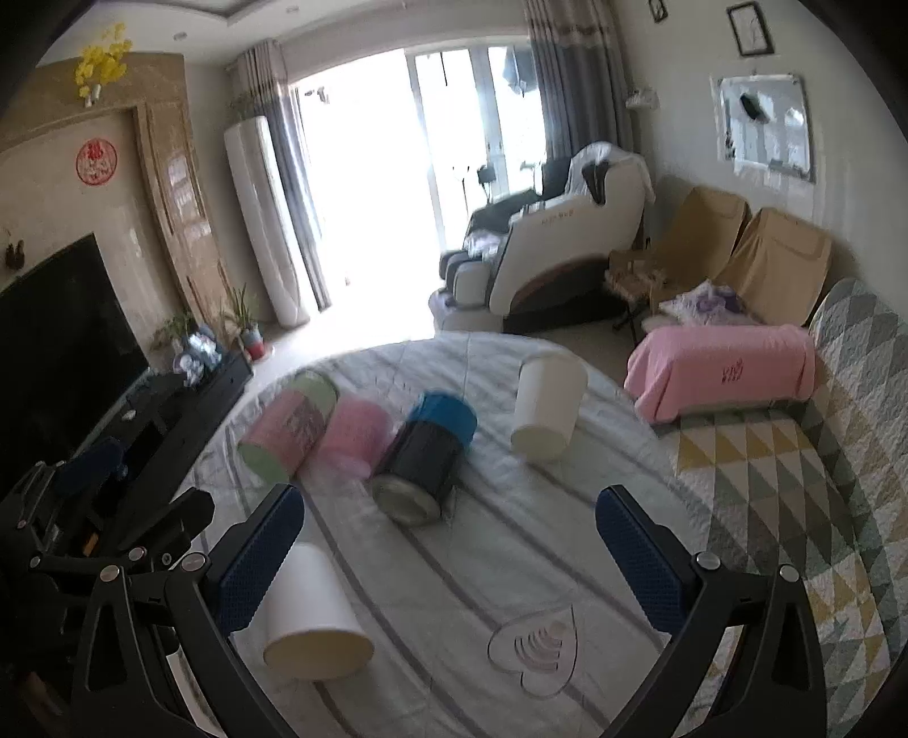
To approach the pink-and-green can seen at column 286, row 426 from the side facing the blue-and-black can seen at column 426, row 454, do I come in from the right or left, in the camera view?
(A) right
(B) left
A
Which way would a fan aimed from the pink-and-green can seen at column 286, row 426 at the blue-and-black can seen at column 426, row 454 push the air, left or right as seen by the camera?
(A) left
(B) right
B
